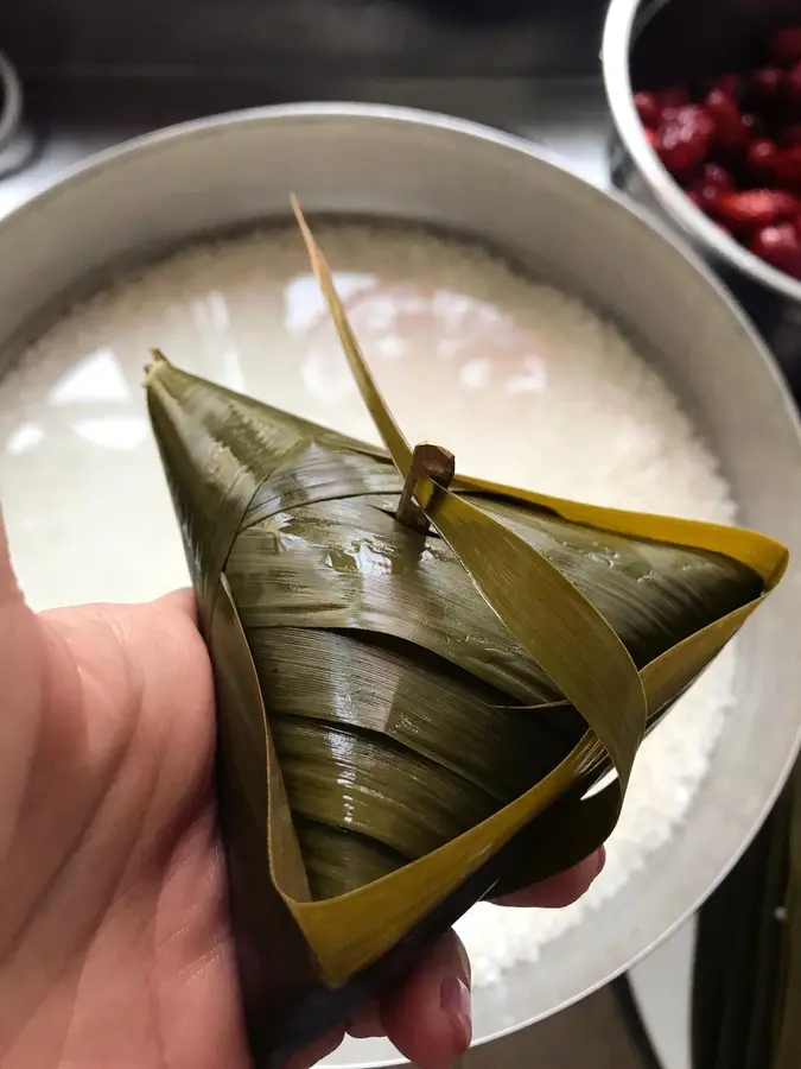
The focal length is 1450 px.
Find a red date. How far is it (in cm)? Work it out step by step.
Location: (684, 140)
Endpoints: (672, 174), (697, 105)
Size in pixels = √((697 − 672)² + (174 − 105)²) = 73 px
Physical size ≈ 2.3 cm
Depth = focal length × physical size / size in pixels = 1450 × 2.3 / 73 = 45.7 cm
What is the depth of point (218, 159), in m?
0.445
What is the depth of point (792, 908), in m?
0.363
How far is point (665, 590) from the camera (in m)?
0.283
